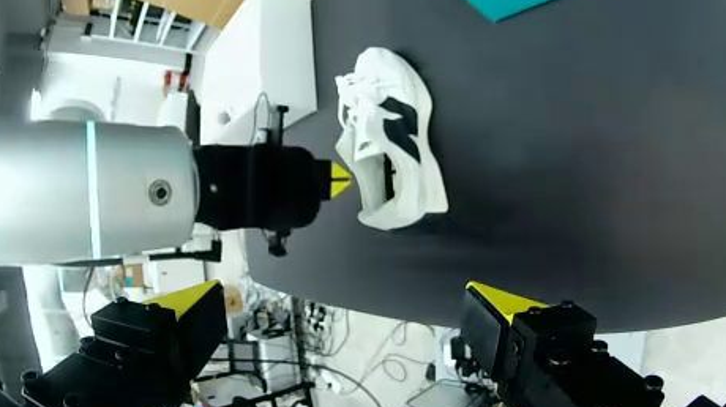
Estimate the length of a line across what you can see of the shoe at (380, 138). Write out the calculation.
Physical size ~ 13.1 cm
Edges: (336, 145), (426, 131)
Size in the image = sqrt((426 - 336)**2 + (145 - 131)**2) = 91 px
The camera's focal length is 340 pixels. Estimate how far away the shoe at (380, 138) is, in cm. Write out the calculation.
Depth = focal length * physical size / size in the image = 340 * 13.1 / 91 = 48.9 cm
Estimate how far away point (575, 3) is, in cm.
30.6
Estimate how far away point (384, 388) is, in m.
1.464
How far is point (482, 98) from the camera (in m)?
0.415
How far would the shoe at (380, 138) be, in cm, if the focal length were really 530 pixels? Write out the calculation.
Depth = focal length * physical size / size in the image = 530 * 13.1 / 91 = 76.3 cm
